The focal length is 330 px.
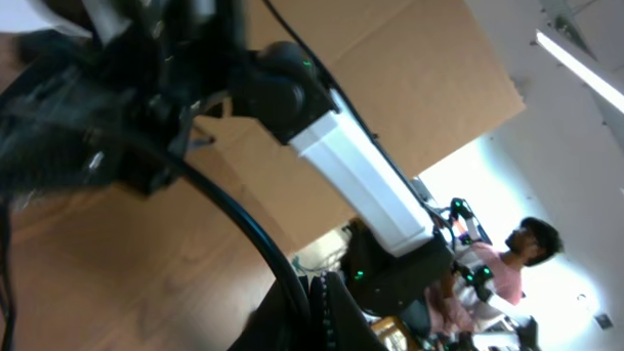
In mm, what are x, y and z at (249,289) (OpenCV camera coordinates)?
(-148, 268, 786)

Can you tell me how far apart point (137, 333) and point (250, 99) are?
46.0cm

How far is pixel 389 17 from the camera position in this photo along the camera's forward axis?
0.842 m

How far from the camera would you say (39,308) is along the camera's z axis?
422 mm

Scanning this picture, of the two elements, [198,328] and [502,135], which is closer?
[198,328]

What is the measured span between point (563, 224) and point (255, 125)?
414.9 centimetres

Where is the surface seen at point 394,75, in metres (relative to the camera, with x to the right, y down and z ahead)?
(0.221, -0.268, 0.885)

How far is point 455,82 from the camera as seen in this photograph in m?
0.873

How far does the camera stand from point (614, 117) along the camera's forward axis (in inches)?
125.51

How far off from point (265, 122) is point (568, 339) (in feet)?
18.349

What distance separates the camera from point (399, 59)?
0.872 m

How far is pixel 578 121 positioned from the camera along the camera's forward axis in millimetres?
3378

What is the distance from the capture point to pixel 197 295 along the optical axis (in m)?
0.645

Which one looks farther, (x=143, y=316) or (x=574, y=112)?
(x=574, y=112)

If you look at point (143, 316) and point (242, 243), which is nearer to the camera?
point (143, 316)

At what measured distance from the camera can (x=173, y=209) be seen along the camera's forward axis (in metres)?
0.724

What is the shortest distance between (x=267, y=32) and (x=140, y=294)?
0.690 meters

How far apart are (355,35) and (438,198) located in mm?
3340

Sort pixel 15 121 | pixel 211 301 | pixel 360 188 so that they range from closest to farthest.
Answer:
pixel 15 121
pixel 360 188
pixel 211 301

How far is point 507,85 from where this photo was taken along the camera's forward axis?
863mm

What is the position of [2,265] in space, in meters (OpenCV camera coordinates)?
(-0.391, 0.114, 0.415)

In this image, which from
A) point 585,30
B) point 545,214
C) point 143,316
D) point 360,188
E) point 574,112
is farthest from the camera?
point 545,214

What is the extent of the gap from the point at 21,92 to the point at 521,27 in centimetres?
396.0
